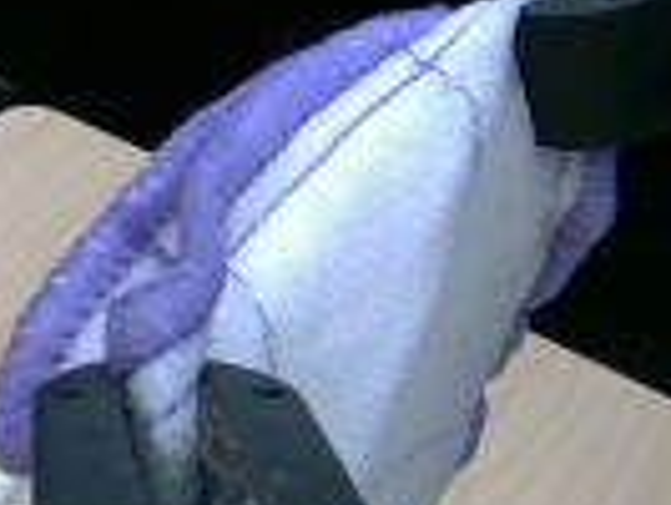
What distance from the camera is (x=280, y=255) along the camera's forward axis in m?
0.12

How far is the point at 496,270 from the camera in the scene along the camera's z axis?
16.2cm

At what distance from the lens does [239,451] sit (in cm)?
8.7

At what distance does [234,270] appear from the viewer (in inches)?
4.57

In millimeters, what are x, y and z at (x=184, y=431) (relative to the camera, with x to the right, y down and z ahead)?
(-14, 17, 102)

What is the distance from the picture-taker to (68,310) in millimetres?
110

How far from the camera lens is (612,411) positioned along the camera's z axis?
1.875 ft

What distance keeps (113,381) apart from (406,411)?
0.148 feet

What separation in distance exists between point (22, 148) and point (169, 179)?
1.771 feet

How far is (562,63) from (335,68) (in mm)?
30

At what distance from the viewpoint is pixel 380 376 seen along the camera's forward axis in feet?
0.41

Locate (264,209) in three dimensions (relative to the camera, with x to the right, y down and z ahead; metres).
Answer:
(-0.008, -0.005, 0.122)

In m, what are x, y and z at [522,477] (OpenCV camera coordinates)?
(0.082, 0.103, 0.524)

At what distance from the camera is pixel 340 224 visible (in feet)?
0.40

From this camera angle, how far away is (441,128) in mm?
144
